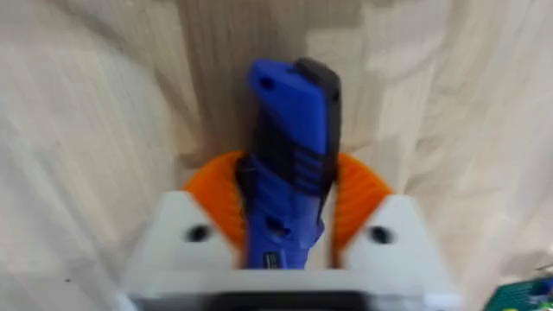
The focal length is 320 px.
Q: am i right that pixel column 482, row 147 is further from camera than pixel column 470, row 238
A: Nope.
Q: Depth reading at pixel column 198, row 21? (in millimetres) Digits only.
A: 150
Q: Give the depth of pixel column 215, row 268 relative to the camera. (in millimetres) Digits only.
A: 109
